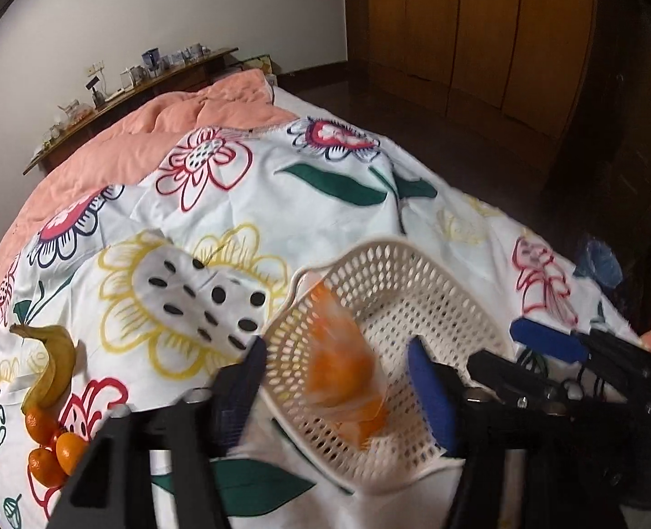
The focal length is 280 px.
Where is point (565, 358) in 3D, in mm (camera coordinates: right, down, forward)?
(151, 59, 120)

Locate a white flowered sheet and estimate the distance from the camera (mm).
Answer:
(293, 209), 341 mm

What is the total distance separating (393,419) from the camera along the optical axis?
0.718 ft

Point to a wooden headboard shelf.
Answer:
(133, 90)

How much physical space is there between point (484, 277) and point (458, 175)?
1.415 meters

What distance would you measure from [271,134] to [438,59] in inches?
60.02

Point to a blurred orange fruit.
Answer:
(343, 373)

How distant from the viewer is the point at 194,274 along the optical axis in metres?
0.293

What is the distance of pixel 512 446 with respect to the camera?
54 millimetres

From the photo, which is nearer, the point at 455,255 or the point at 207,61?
the point at 455,255

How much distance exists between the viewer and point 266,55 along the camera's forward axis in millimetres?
2198

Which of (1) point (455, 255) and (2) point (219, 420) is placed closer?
(2) point (219, 420)

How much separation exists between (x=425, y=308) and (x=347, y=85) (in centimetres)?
314.5

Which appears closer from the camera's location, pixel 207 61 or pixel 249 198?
pixel 249 198

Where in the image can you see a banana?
[51, 368]

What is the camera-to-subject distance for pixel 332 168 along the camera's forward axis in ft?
1.319

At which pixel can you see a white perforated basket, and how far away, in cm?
[397, 291], 25.6 cm

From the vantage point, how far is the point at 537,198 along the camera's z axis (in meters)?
1.265

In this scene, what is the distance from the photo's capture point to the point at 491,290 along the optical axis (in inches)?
10.00

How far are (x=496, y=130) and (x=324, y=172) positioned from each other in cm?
153.0

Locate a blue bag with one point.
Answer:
(598, 264)

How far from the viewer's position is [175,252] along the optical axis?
0.974 ft

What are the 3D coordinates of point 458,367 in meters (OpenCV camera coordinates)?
(0.116, 0.090, 0.213)
